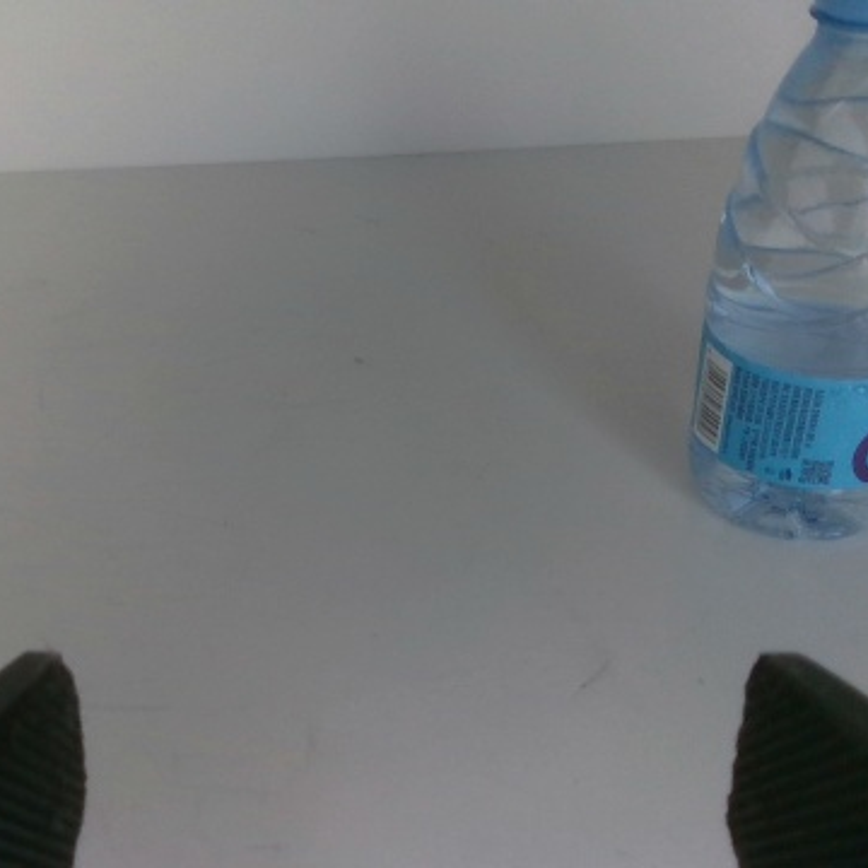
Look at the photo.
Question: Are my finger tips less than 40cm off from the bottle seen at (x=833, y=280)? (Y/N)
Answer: Y

